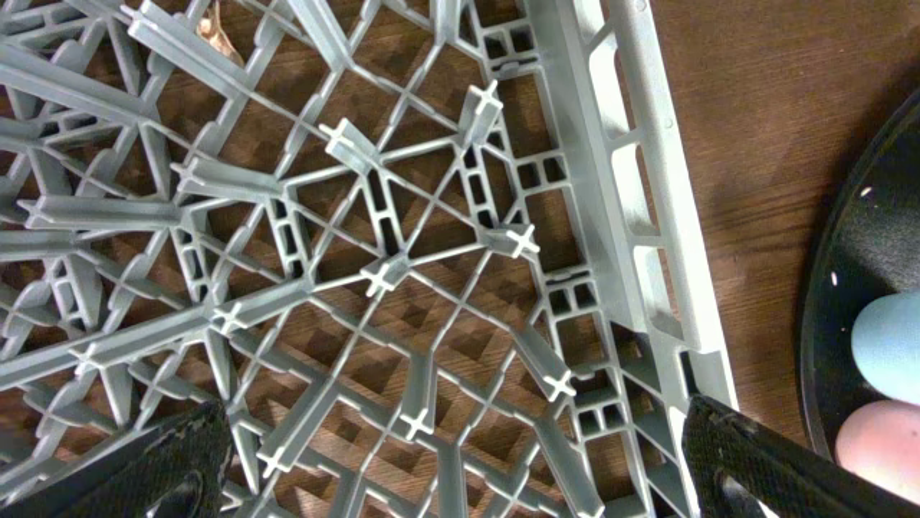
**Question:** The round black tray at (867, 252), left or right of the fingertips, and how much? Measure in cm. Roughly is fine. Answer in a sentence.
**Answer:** The side offset from the fingertips to the round black tray works out to 23 centimetres right.

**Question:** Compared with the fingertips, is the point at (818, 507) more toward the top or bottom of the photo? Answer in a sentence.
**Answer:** The point at (818, 507) is closer to the bottom edge than the fingertips.

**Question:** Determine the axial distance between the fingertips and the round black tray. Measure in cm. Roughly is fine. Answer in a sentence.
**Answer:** To be level with the round black tray, the gripper must still advance 17 centimetres.

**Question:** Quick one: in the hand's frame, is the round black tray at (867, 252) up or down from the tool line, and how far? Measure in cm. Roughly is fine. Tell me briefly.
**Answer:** Move 4 centimetres down.

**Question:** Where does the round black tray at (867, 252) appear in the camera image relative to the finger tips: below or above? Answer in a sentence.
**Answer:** In the camera image, the round black tray at (867, 252) is above the finger tips.

